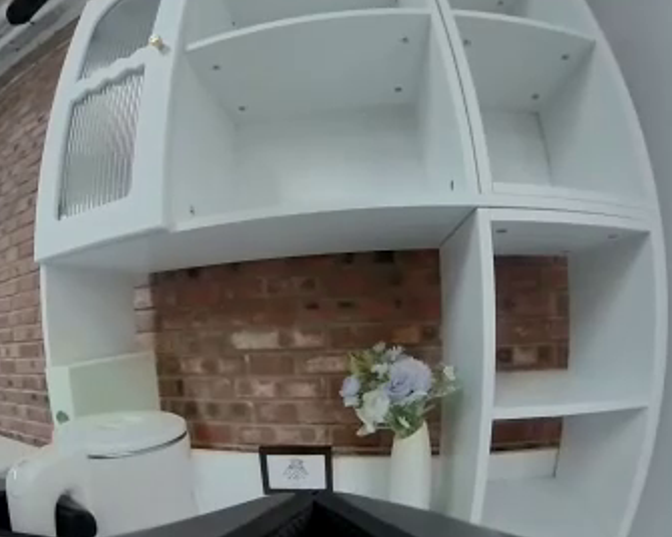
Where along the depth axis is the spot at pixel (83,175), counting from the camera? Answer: 42.3 centimetres
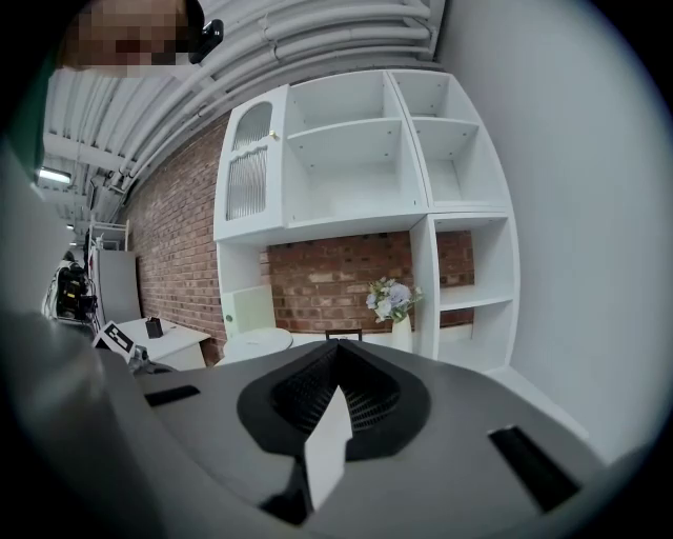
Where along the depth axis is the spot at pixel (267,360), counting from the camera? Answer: 7.0 centimetres
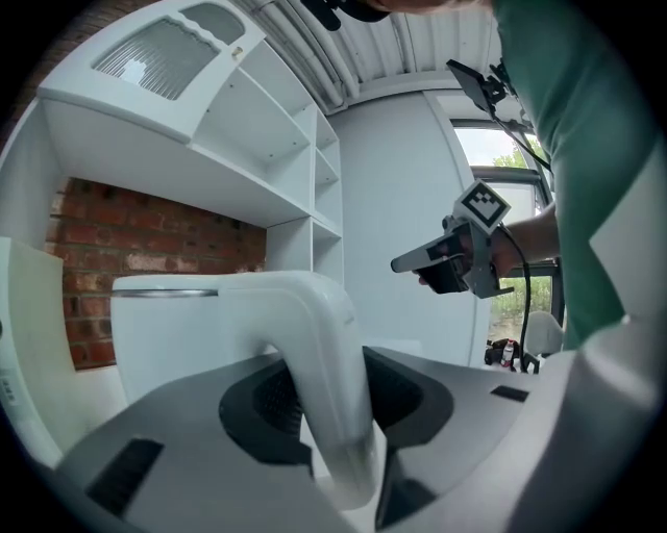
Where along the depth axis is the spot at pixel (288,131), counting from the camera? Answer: 46.5 centimetres
